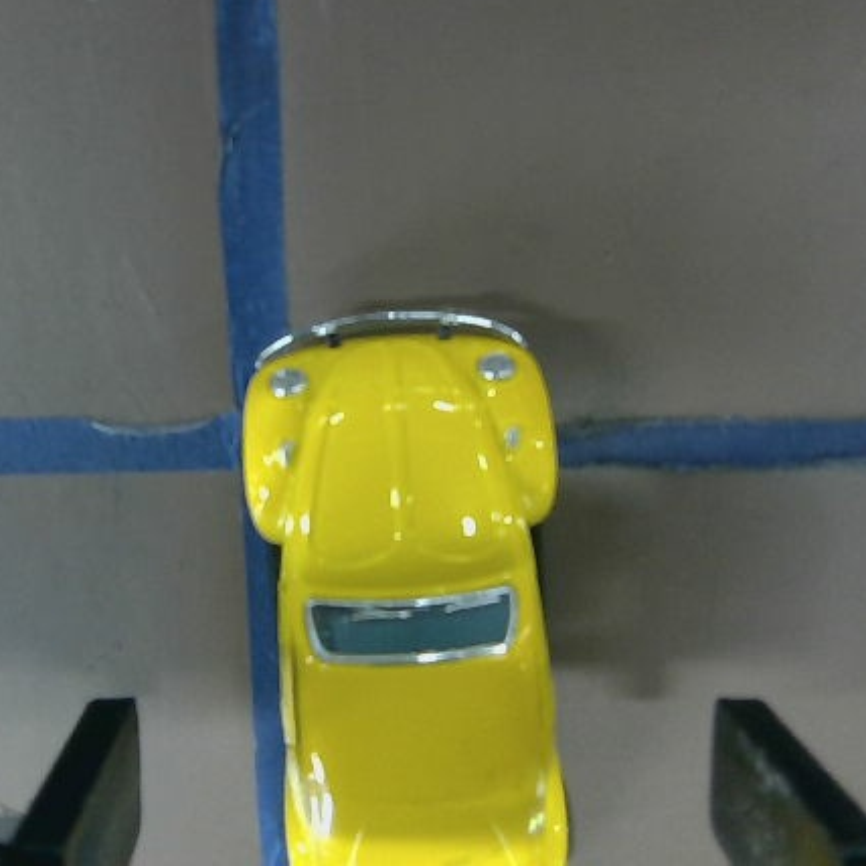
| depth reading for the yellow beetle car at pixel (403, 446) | 0.13 m. |
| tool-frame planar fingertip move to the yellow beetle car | Left 0.00 m, up 0.05 m. |
